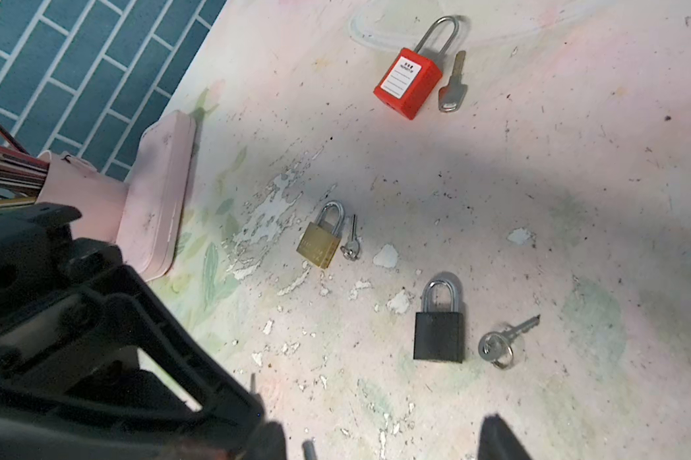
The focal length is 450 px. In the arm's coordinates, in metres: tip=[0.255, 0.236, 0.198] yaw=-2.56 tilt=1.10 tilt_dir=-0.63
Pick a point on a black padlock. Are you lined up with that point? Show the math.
Black padlock: at (438, 331)
Spot straight below the gripper: (574, 450)
Gap right in the image ≈ -0.066 m
Gap up in the image ≈ 0.062 m
Image right, in the arm's axes = (cos(yaw), sin(yaw)) = (cos(-2.56), sin(-2.56)) = (-0.836, -0.549)
Image up, in the arm's axes = (-sin(yaw), cos(yaw)) = (0.549, -0.836)
Move = gap right * image right + gap up * image up = -0.066 * (-0.836, -0.549) + 0.062 * (0.549, -0.836) = (0.089, -0.016) m
Target = tip + move = (0.255, 0.236) + (0.089, -0.016) = (0.344, 0.220) m
Length of the move = sqrt(0.089^2 + (-0.016)^2) = 0.090 m
Lined up (within 0.02 m)? 0.090 >= 0.02, so no
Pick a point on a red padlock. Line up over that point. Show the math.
Red padlock: at (405, 88)
Spot straight below the gripper: (574, 450)
Gap right in the image ≈ -0.071 m
Gap up in the image ≈ 0.241 m
Image right, in the arm's axes = (cos(yaw), sin(yaw)) = (cos(-2.56), sin(-2.56)) = (-0.836, -0.549)
Image up, in the arm's axes = (-sin(yaw), cos(yaw)) = (0.549, -0.836)
Move = gap right * image right + gap up * image up = -0.071 * (-0.836, -0.549) + 0.241 * (0.549, -0.836) = (0.192, -0.162) m
Target = tip + move = (0.255, 0.236) + (0.192, -0.162) = (0.447, 0.074) m
Length of the move = sqrt(0.192^2 + (-0.162)^2) = 0.251 m
Lined up before the move (within 0.02 m)? 0.251 >= 0.02, so no
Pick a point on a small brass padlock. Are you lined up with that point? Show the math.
Small brass padlock: at (322, 235)
Spot straight below the gripper: (574, 450)
Gap right in the image ≈ -0.166 m
Gap up in the image ≈ 0.148 m
Image right, in the arm's axes = (cos(yaw), sin(yaw)) = (cos(-2.56), sin(-2.56)) = (-0.836, -0.549)
Image up, in the arm's axes = (-sin(yaw), cos(yaw)) = (0.549, -0.836)
Move = gap right * image right + gap up * image up = -0.166 * (-0.836, -0.549) + 0.148 * (0.549, -0.836) = (0.220, -0.033) m
Target = tip + move = (0.255, 0.236) + (0.220, -0.033) = (0.475, 0.203) m
Length of the move = sqrt(0.220^2 + (-0.033)^2) = 0.222 m
Lined up (within 0.02 m)? 0.222 >= 0.02, so no
